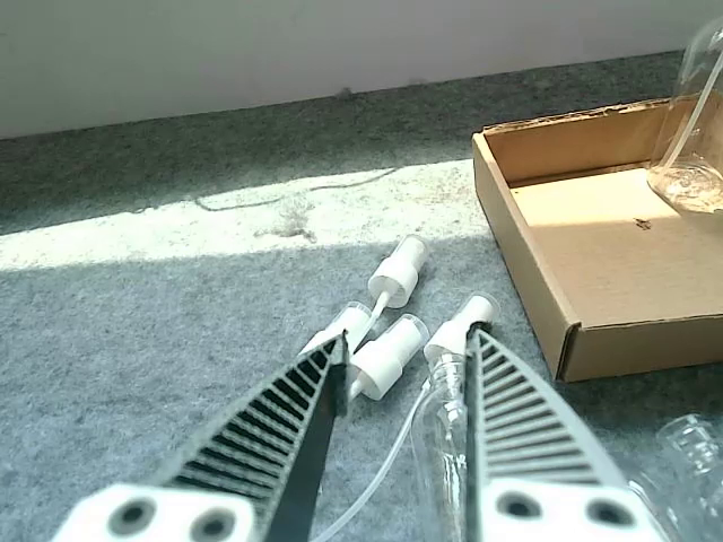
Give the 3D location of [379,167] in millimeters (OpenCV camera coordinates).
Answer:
(13, -73, 364)

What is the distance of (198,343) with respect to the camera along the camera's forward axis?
276 millimetres

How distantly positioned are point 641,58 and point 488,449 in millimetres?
440

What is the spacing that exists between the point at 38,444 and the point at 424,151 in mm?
291

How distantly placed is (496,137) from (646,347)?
15.3 centimetres

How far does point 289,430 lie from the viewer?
0.329ft

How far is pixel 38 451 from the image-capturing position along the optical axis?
244 millimetres

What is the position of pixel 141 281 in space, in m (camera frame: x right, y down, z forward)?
(-0.136, 0.007, 0.317)

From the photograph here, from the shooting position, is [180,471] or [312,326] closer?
[180,471]

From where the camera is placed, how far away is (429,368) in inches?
9.52

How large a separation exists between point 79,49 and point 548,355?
0.432m

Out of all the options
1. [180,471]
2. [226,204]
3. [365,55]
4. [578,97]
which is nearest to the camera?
[180,471]

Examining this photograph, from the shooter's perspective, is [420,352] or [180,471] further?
[420,352]

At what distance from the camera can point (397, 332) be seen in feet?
0.793

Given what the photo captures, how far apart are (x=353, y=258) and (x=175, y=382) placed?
11.9cm

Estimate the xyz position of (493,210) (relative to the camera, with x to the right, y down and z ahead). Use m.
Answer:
(0.075, -0.034, 0.288)

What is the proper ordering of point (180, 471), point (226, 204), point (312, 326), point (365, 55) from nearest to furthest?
point (180, 471) → point (312, 326) → point (226, 204) → point (365, 55)

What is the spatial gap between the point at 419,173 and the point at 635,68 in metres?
0.210

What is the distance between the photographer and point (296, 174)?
0.373 metres

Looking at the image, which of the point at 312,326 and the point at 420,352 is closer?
the point at 420,352

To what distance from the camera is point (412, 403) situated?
0.766 ft

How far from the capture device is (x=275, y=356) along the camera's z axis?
0.263 metres

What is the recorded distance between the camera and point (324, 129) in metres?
0.412
